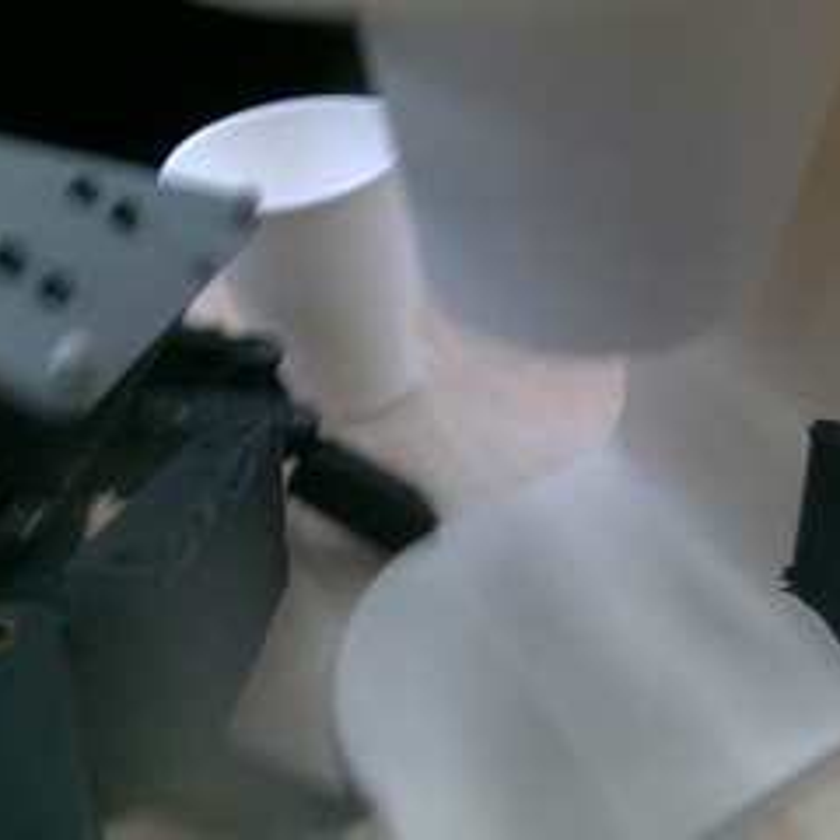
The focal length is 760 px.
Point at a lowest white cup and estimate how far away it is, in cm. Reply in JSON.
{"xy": [320, 281], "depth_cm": 24.4}
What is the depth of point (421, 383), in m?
0.292
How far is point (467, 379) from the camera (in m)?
0.292
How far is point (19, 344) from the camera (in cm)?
11.8
